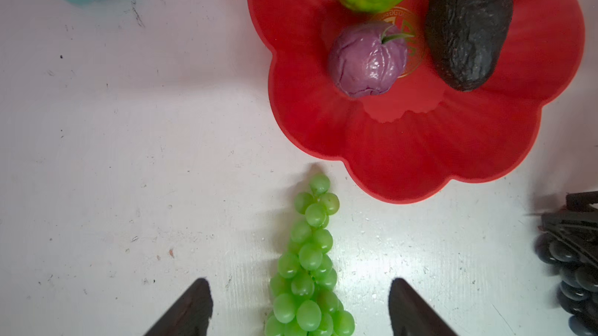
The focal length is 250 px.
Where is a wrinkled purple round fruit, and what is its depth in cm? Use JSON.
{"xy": [370, 51], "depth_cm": 17.6}
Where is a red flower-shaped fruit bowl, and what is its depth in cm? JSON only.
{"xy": [415, 137], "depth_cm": 22.6}
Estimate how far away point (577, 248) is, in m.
0.23
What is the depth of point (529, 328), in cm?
26.4
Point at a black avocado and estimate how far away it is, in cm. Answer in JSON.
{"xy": [470, 13], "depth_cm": 18.3}
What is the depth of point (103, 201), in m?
0.23
